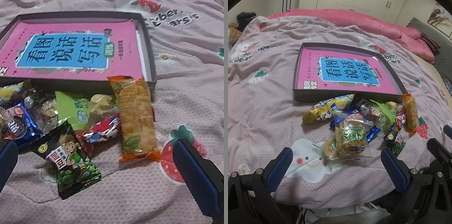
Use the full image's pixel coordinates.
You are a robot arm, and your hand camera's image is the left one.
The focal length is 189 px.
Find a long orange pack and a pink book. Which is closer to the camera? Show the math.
Long orange pack: at (135, 120), depth ≈ 19.4 cm
Pink book: at (68, 52), depth ≈ 34.3 cm
Depths: 19.4 < 34.3
Closer: long orange pack
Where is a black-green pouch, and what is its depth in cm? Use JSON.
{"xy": [73, 160], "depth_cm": 18.1}
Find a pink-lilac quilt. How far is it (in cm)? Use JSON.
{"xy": [221, 86], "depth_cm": 25.6}
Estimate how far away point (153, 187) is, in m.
0.17
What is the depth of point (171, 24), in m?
0.40
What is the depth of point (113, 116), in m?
0.23
